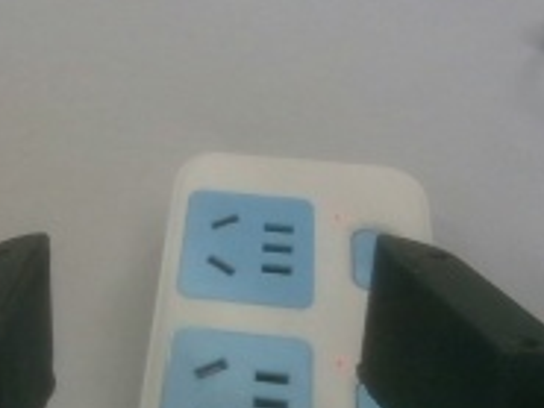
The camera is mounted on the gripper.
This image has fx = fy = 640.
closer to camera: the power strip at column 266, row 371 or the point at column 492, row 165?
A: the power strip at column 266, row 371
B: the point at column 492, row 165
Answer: A: the power strip at column 266, row 371
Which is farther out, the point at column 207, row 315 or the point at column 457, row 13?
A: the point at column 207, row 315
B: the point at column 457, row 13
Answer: B: the point at column 457, row 13
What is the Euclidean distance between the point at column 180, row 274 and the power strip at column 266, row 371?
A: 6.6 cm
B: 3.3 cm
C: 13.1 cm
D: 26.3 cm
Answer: B: 3.3 cm
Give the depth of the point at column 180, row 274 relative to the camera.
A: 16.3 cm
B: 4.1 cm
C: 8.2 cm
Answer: A: 16.3 cm
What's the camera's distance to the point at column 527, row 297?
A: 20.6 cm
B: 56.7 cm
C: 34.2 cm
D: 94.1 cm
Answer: A: 20.6 cm
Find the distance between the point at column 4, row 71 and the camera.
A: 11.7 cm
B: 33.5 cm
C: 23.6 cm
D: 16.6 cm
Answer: C: 23.6 cm
